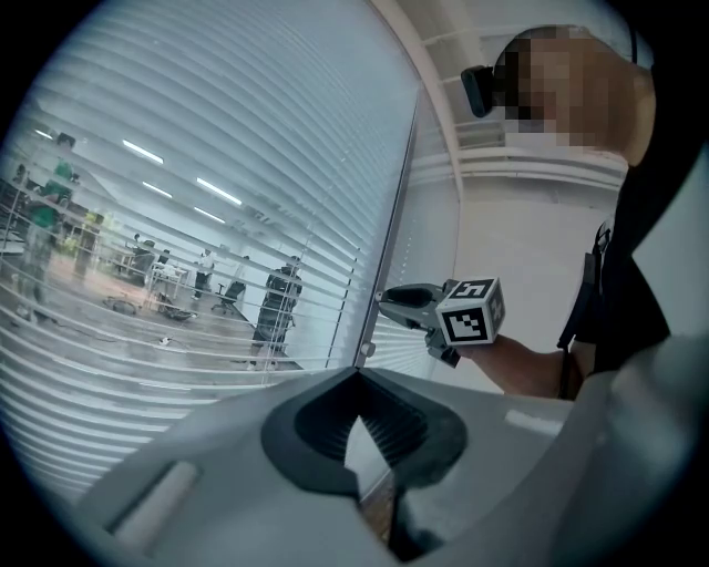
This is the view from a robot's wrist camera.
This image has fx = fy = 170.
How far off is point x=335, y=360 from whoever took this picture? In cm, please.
31.0 centimeters.
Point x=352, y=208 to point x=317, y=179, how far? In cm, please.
9.1 centimeters.
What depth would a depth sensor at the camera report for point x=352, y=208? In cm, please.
30.8 centimeters.
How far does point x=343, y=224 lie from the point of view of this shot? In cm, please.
29.5 centimeters.
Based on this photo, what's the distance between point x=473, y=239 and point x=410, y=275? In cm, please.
126.3 centimeters.
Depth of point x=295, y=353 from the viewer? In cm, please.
24.7 centimeters.
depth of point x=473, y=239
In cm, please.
134.8 centimeters.
